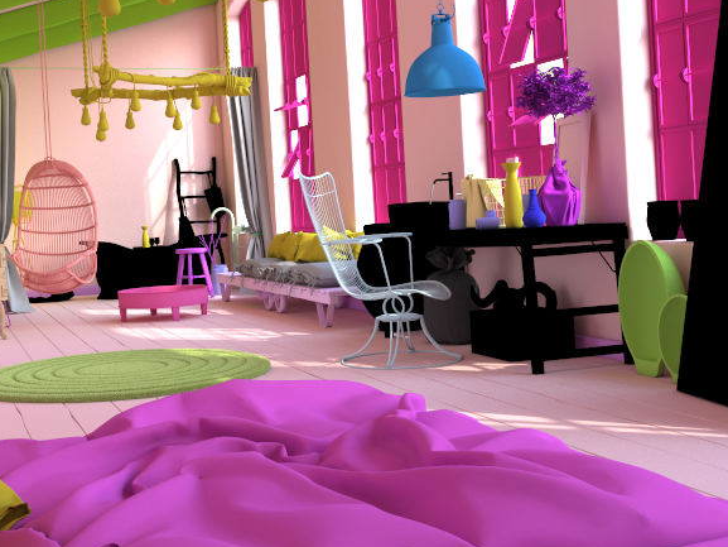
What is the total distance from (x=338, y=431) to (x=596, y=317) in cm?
431

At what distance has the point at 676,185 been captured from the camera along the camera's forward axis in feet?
21.5

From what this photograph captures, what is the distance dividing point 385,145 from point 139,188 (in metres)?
5.35

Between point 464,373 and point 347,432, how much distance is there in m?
3.82

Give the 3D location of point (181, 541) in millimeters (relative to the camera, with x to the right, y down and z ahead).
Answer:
(-333, 486, 2036)

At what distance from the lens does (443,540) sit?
2.15m

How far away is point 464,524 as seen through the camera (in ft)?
7.38

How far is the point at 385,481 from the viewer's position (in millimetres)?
2439

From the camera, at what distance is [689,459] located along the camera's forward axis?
430 cm

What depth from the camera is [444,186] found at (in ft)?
29.0

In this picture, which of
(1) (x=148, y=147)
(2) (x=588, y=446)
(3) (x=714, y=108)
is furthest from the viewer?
(1) (x=148, y=147)

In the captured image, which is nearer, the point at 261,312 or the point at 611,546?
the point at 611,546

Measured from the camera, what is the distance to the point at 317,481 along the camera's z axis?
2608 millimetres

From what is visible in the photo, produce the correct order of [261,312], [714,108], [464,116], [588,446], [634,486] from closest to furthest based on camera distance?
[634,486], [588,446], [714,108], [464,116], [261,312]

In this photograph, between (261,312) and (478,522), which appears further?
(261,312)

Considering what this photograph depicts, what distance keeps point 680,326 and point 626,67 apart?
159 centimetres

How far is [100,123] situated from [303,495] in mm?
8012

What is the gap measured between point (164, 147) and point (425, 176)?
657cm

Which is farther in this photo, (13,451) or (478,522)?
(13,451)

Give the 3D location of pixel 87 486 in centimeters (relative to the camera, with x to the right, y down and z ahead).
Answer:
(-62, 48, 247)

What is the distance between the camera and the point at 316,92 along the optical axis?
1147 centimetres

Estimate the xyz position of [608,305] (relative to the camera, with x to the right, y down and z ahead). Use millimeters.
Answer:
(1389, 175, 6583)

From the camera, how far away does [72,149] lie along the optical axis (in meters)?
14.4
